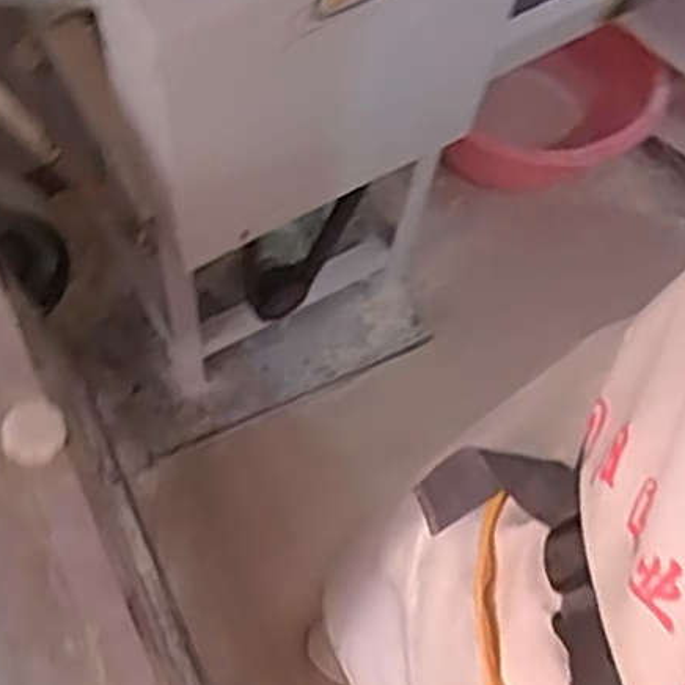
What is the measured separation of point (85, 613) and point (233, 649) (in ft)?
2.719

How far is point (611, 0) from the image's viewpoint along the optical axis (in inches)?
50.61

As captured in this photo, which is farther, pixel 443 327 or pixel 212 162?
pixel 443 327

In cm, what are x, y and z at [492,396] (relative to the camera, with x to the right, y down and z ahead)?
(25.2, 9.5, 172.3)

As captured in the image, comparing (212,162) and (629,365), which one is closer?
(629,365)

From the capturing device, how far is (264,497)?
61.91 inches

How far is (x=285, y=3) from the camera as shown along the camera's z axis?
754mm

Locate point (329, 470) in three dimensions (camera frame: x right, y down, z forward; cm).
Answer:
(-2.7, 21.5, 162.0)

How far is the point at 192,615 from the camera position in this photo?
143.6cm

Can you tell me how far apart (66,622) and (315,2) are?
1.673 feet

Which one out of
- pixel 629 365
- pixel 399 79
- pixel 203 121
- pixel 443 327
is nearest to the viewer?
pixel 629 365

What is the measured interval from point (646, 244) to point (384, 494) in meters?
0.661

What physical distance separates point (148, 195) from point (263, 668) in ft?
2.491

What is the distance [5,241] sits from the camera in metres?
1.206

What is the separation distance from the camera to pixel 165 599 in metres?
1.427

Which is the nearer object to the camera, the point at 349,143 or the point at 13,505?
the point at 13,505

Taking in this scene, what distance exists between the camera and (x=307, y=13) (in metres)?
0.781

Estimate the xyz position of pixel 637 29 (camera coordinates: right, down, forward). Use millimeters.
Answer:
(451, -490, 1609)

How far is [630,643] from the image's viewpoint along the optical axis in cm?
36.8

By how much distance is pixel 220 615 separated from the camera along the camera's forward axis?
1446 millimetres

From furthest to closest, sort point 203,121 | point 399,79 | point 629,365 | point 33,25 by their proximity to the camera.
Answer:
1. point 33,25
2. point 399,79
3. point 203,121
4. point 629,365

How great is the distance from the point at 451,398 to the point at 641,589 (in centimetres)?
138.2

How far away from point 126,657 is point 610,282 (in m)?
1.354
